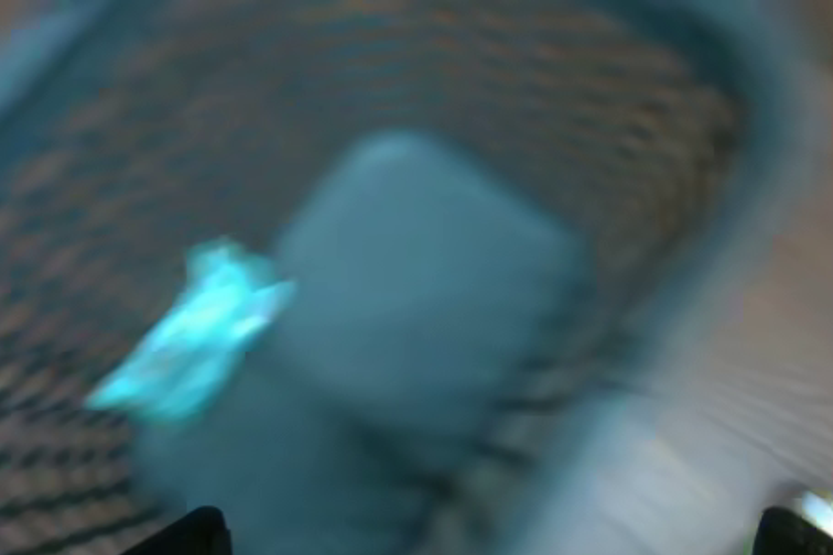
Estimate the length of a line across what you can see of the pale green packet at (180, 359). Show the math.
True size ≈ 14.7 cm
Opposite edges: (139, 420), (254, 254)
Apparent size = √((254 - 139)² + (420 - 254)²) = 202 px
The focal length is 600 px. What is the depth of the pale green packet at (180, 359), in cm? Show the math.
Distance = focal length × true size / apparent size = 600 × 14.7 / 202 = 43.7 cm
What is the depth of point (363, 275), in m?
0.482
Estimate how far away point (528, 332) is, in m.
0.469
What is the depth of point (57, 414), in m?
0.372
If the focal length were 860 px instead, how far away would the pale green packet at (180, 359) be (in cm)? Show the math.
Distance = focal length × true size / apparent size = 860 × 14.7 / 202 = 62.6 cm
